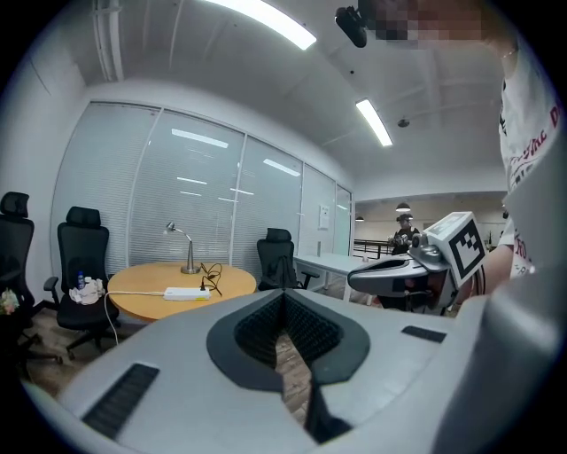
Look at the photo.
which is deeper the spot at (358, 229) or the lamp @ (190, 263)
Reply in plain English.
It's the spot at (358, 229).
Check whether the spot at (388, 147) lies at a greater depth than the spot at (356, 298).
yes
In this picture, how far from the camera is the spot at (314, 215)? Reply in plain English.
Around 2.4 meters.
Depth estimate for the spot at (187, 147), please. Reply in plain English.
Around 1.2 meters.
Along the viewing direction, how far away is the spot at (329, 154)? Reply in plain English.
The depth is 2.9 meters.
